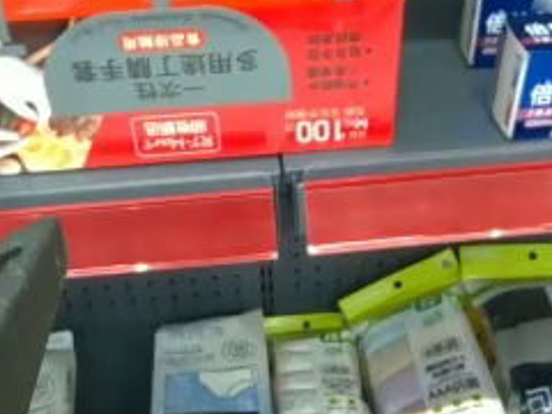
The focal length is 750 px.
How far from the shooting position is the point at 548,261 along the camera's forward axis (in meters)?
0.862

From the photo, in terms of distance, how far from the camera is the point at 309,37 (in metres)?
0.391

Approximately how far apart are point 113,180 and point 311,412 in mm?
435

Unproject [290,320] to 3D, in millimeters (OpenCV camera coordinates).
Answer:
(19, 133, 857)

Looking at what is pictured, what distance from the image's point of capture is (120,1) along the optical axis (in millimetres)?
367

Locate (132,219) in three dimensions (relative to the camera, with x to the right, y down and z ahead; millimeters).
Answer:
(-77, 8, 409)

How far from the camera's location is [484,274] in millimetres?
848

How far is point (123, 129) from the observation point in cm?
41.2

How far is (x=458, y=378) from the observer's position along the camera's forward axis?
768 millimetres

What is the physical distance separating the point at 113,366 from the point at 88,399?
4.6cm

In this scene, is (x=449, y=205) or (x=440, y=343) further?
(x=440, y=343)

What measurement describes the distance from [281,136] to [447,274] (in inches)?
18.68

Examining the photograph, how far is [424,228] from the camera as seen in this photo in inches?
17.07

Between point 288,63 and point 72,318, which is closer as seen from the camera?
point 288,63

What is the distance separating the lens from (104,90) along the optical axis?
395mm

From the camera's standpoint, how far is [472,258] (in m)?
0.848

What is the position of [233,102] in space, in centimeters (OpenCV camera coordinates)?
(-2.2, -5.6, 41.0)

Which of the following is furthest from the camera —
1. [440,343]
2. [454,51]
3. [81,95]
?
[440,343]

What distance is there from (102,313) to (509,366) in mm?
450

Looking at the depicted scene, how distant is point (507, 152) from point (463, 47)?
117mm

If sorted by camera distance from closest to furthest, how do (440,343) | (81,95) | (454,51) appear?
(81,95)
(454,51)
(440,343)

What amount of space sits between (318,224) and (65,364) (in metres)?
0.490

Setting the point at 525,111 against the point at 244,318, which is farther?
the point at 244,318
